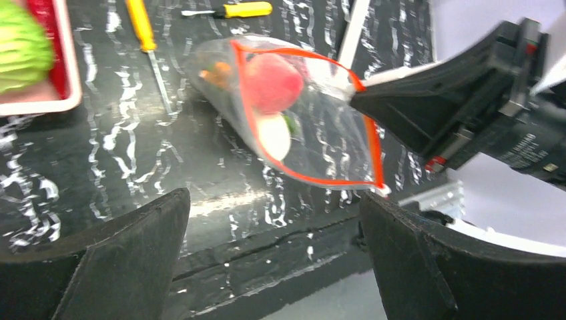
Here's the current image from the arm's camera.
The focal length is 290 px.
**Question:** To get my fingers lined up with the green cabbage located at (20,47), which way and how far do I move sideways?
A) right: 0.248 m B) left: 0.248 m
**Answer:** B)

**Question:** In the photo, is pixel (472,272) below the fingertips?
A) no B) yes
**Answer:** B)

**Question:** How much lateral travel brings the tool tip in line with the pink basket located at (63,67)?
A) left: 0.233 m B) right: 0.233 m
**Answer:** A)

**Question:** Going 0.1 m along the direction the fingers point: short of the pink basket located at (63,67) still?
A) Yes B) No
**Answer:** A)

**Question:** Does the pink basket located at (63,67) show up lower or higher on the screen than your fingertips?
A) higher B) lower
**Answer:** A)

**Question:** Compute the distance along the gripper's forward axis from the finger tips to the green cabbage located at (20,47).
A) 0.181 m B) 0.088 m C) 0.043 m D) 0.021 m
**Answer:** A)

